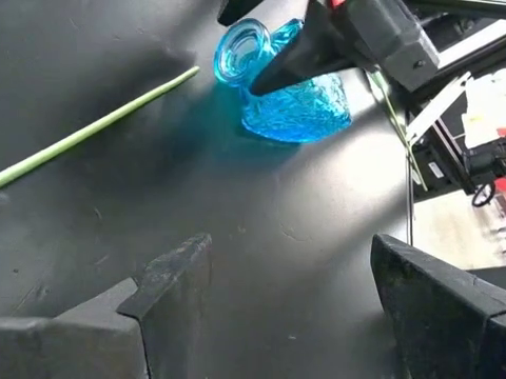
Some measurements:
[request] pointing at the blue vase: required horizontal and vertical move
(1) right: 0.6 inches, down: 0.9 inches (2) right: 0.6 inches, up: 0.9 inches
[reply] 2
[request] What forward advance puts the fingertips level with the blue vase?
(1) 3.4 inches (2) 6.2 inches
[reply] 2
